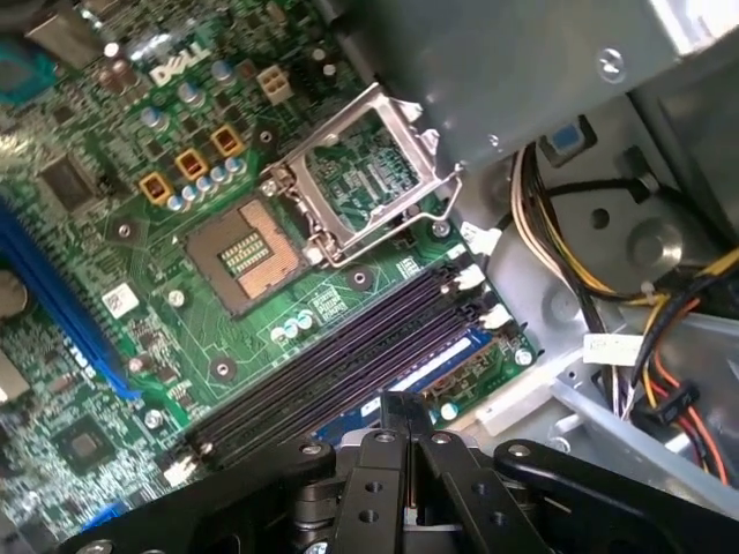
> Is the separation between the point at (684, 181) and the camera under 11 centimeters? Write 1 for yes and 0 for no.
0
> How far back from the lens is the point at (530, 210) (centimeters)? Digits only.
20.7
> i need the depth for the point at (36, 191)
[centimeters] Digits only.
19.6
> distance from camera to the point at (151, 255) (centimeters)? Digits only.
20.2
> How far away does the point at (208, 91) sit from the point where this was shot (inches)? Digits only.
7.8
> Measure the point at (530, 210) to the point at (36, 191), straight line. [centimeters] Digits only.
21.9
